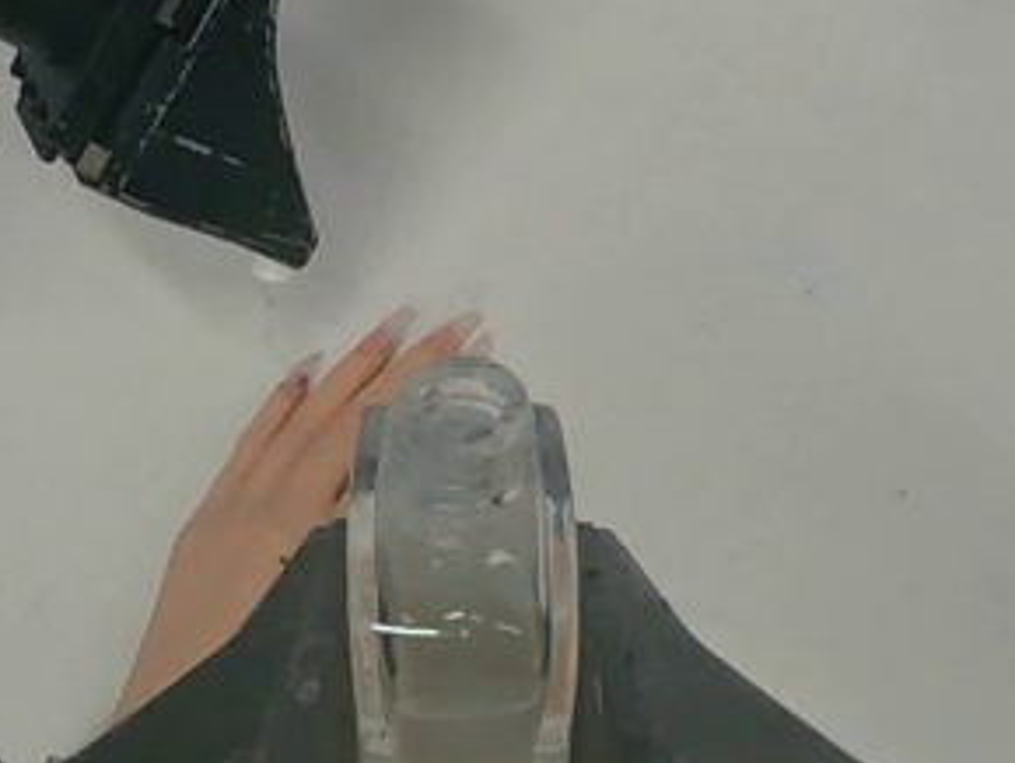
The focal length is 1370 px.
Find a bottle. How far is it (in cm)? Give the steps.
Position in the image: (463, 526)
Edge pixels: (350, 606), (577, 597)
Apparent span = √((577 − 350)² + (606 − 597)²) = 227 px
Physical span ≈ 2.0 cm
Depth = focal length × physical span ÷ apparent span = 1370 × 2.0 ÷ 227 = 12.1 cm
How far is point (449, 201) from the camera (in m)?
0.507
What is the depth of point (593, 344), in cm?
47.7
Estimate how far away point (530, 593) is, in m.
0.118
